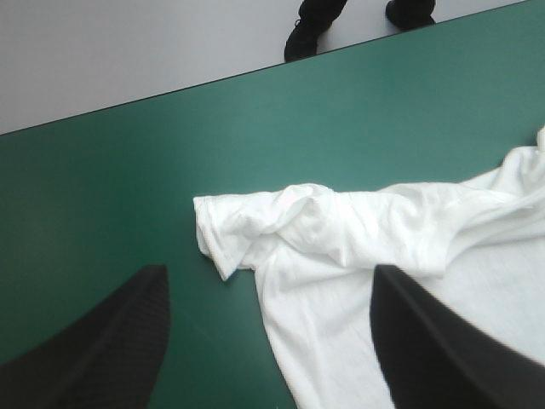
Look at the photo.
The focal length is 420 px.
Input: What depth does the camera see the surface at (180, 243) at? (Unit: centimetres) Number only.
Output: 42.1
Input: What depth does the camera see the surface at (78, 176) at? (Unit: centimetres) Number only.
Output: 45.1
Input: What depth does the camera see the surface at (463, 45) at? (Unit: centimetres) Number only.
Output: 50.4
